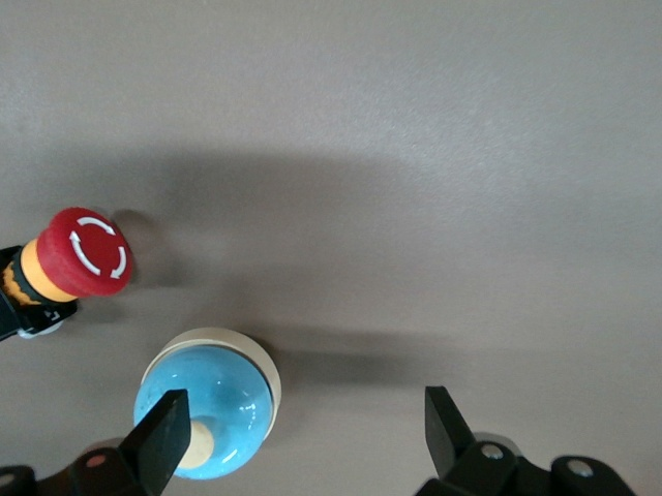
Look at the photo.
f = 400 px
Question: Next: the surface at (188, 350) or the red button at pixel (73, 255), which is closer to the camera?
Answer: red button at pixel (73, 255)

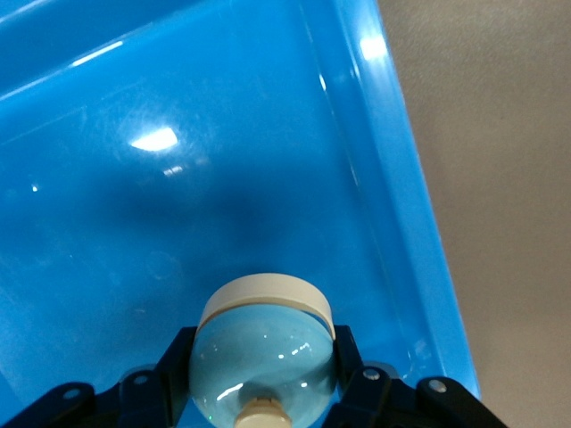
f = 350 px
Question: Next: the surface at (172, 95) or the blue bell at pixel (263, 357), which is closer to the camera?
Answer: blue bell at pixel (263, 357)

